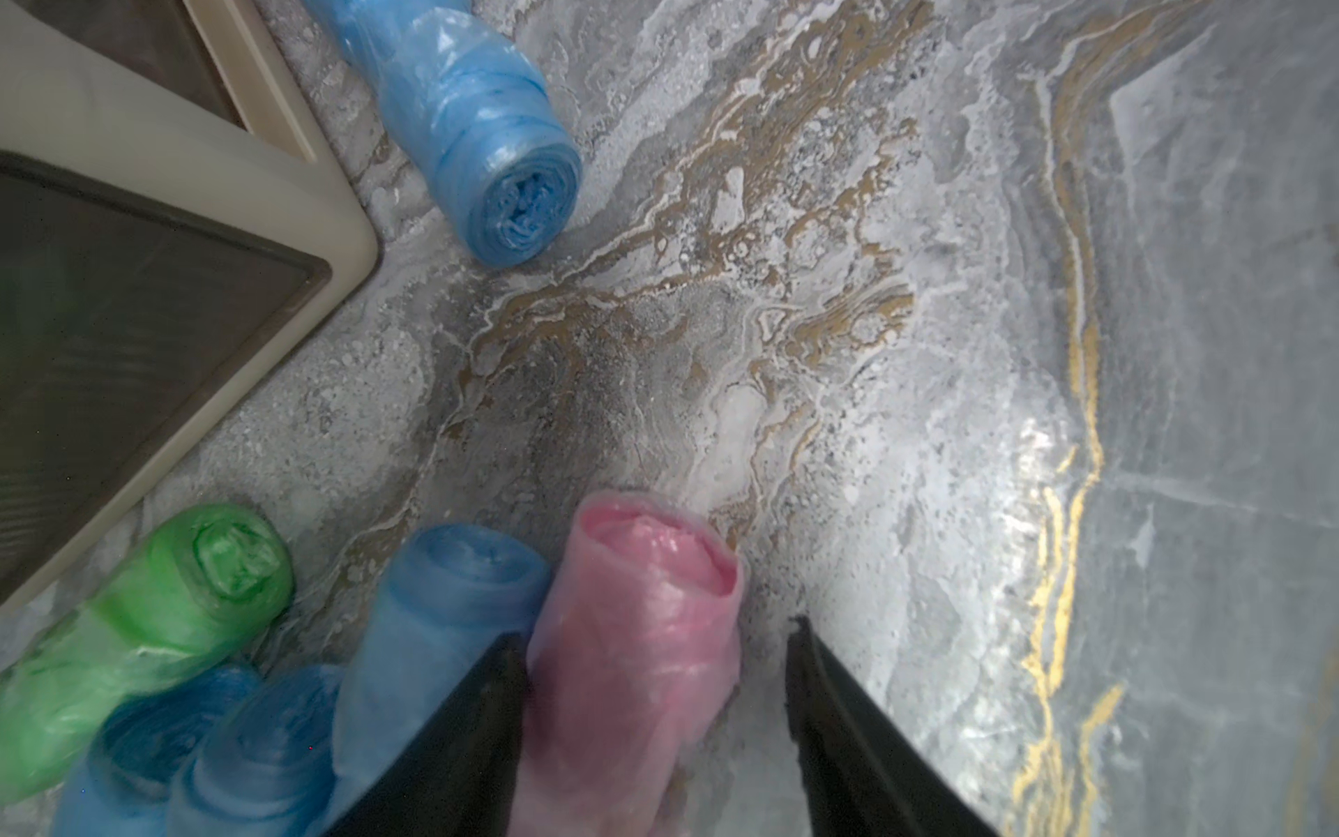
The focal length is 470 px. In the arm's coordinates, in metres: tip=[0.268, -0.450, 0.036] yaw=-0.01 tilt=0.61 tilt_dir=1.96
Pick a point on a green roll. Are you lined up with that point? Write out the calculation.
Green roll: at (168, 586)
Spot straight below the gripper: (685, 616)
Gap right in the picture: about -0.131 m
Gap up in the picture: about 0.007 m
Picture right, in the arm's axes = (cos(yaw), sin(yaw)) = (cos(-0.01), sin(-0.01)) = (1.000, -0.010)
Picture up, in the arm's axes = (-sin(yaw), cos(yaw)) = (0.010, 1.000)
Move = gap right * picture right + gap up * picture up = -0.131 * (1.000, -0.010) + 0.007 * (0.010, 1.000) = (-0.131, 0.008) m
New position = tip + move = (0.268, -0.450) + (-0.131, 0.008) = (0.137, -0.442) m
Distance to move = sqrt((-0.131)^2 + 0.008^2) = 0.131 m
Lined up (within 0.02 m)? 0.131 >= 0.02, so no
